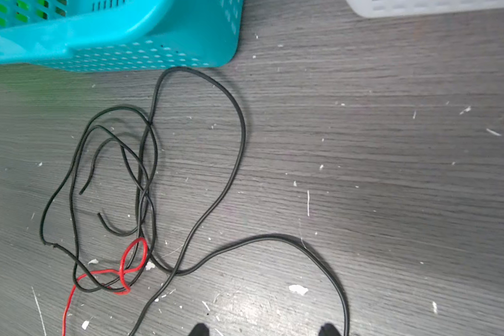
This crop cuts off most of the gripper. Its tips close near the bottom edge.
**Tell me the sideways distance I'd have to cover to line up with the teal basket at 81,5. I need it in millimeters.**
191 left

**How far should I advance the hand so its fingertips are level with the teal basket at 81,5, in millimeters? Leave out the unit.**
243

